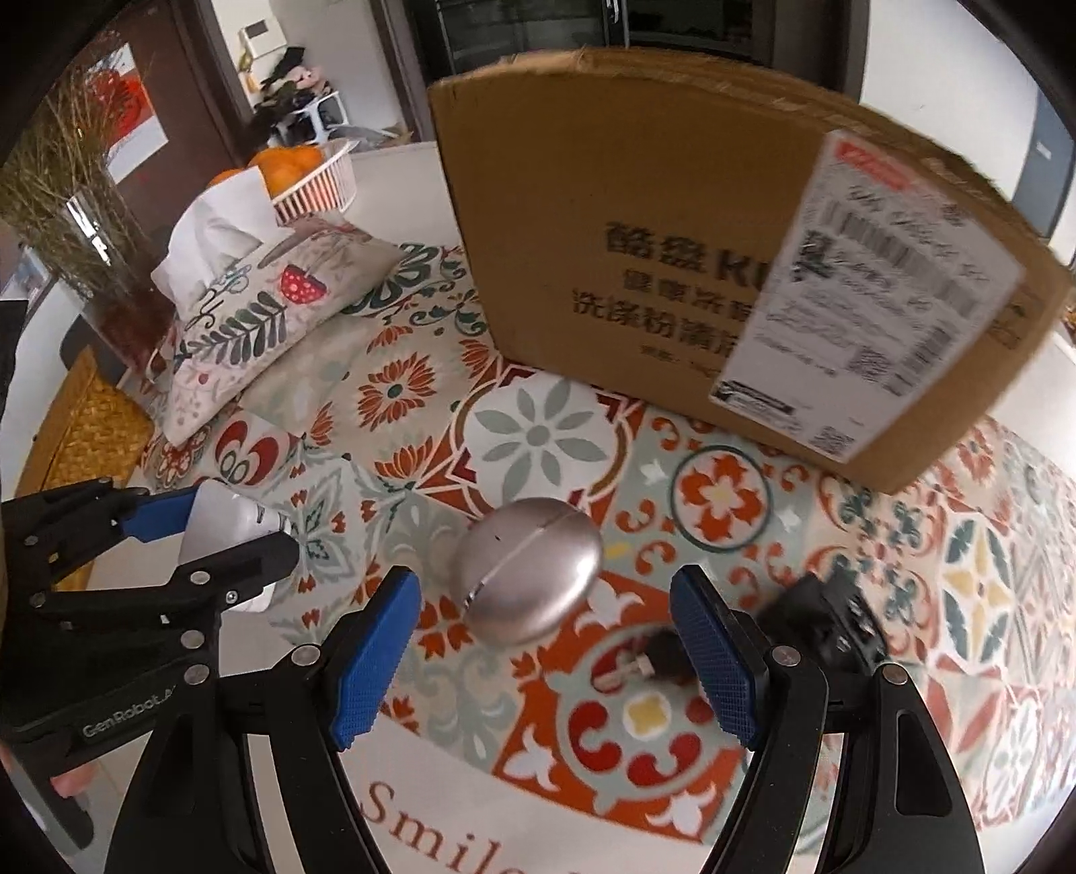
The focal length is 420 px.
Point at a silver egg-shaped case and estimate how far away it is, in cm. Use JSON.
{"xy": [528, 579], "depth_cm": 14.5}
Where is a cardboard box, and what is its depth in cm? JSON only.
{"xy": [673, 269], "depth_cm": 12.6}
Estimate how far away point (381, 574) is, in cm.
18.0
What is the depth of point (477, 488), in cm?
19.6
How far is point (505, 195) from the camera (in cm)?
12.8
